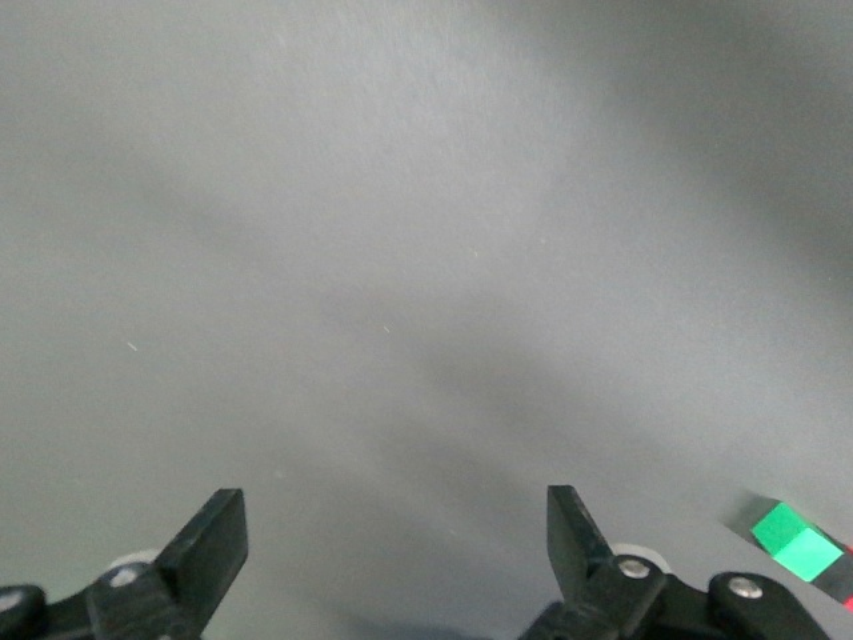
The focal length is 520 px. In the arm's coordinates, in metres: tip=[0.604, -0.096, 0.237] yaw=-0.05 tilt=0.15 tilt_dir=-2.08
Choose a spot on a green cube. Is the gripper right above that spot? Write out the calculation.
Green cube: pixel (795, 543)
Where the gripper would land: (437, 338)
Error right in the image ≈ 0.275 m
Error up in the image ≈ -0.161 m
Image right, in the arm's axes = (cos(yaw), sin(yaw)) = (cos(-0.05), sin(-0.05)) = (0.999, -0.050)
Image up, in the arm's axes = (-sin(yaw), cos(yaw)) = (0.050, 0.999)
Move = error right × image right + error up × image up = 0.275 × (0.999, -0.050) + (-0.161) × (0.050, 0.999) = (0.267, -0.175) m
Target = tip + move = (0.604, -0.096) + (0.267, -0.175) = (0.871, -0.271) m
Distance to move = √(0.267² + (-0.175)²) = 0.319 m
Lined up (within 0.02 m)? 0.319 ≥ 0.02, so no
